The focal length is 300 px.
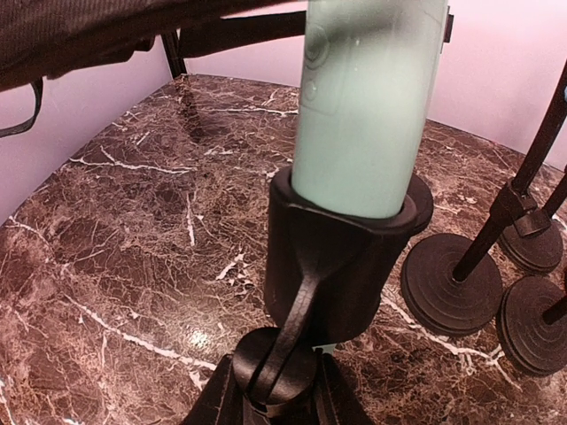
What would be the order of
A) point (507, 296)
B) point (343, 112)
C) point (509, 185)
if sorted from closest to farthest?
point (343, 112) < point (509, 185) < point (507, 296)

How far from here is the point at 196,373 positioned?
238mm

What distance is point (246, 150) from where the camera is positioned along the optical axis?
436mm

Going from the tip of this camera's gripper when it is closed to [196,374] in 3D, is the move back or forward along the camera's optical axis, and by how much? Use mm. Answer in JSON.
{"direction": "forward", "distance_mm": 144}

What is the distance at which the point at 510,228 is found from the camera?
0.287m

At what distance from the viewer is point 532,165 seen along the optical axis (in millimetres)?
137

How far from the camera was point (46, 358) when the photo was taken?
0.794ft

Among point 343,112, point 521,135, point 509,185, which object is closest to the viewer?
point 343,112

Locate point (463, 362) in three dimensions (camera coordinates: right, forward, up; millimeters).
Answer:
(173, 218, -137)

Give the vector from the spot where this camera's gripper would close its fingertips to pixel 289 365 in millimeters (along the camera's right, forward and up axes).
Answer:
(3, -21, 12)

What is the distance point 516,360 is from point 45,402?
47.1 centimetres

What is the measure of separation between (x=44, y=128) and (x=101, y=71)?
0.171 m

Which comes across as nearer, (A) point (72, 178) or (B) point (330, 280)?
(B) point (330, 280)

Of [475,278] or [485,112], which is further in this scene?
[485,112]

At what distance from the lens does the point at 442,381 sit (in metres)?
0.211

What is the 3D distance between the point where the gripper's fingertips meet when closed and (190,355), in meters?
0.191

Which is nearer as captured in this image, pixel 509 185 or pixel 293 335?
pixel 293 335

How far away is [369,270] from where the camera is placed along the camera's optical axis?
74mm

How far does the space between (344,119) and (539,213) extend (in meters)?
0.177

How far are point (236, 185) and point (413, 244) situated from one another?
22.7 cm

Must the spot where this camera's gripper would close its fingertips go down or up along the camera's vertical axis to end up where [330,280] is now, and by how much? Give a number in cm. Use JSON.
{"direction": "up", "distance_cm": 3.5}

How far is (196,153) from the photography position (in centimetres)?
44.2

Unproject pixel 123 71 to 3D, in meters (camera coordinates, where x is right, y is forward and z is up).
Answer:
(-0.338, 0.568, 0.316)

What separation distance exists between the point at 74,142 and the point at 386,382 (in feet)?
2.157

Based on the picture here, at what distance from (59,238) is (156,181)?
16.8cm

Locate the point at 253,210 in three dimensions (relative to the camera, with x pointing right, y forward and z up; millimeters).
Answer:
(-25, 359, 4)

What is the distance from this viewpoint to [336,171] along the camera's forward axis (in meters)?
0.070
